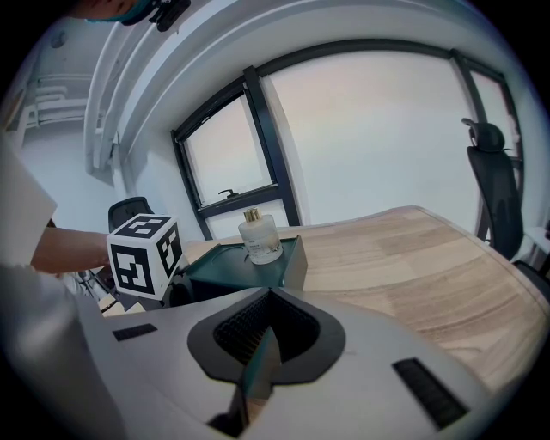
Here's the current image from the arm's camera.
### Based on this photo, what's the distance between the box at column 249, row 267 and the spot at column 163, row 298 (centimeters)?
About 14.4 cm, straight-line.

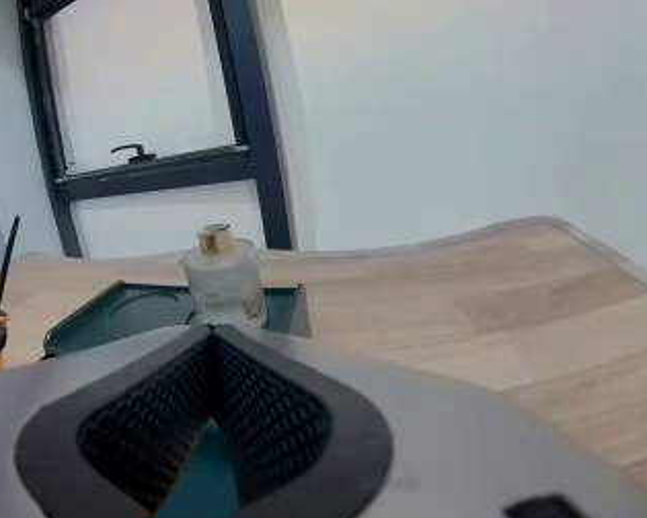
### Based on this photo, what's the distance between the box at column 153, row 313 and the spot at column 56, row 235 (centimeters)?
About 103.5 cm, straight-line.

